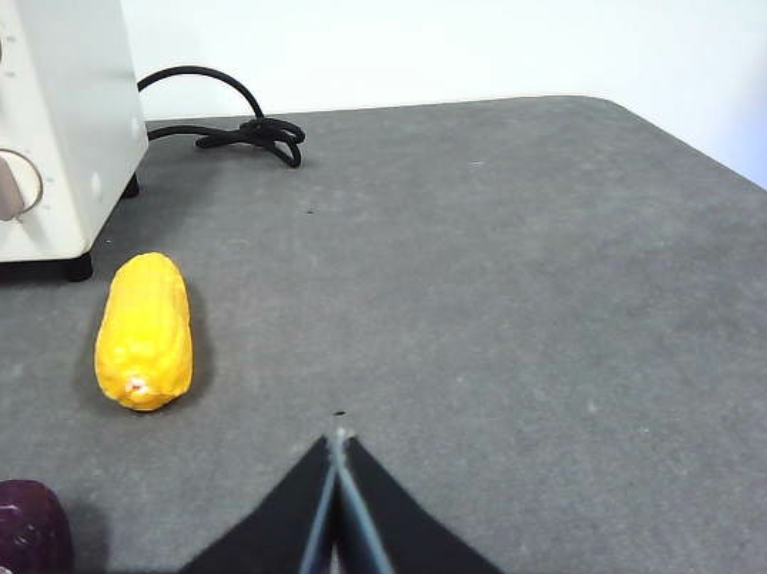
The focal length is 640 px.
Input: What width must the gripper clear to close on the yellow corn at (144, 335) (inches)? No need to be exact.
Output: Something like 2 inches.
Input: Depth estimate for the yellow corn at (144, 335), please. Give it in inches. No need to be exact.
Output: Approximately 12 inches.
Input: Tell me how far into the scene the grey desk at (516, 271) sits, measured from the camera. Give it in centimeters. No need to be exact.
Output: Looks like 43 centimeters.
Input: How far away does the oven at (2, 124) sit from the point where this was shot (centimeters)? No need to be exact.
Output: About 35 centimeters from the camera.
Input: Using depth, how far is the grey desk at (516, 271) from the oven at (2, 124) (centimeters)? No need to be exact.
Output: I get 32 centimeters.
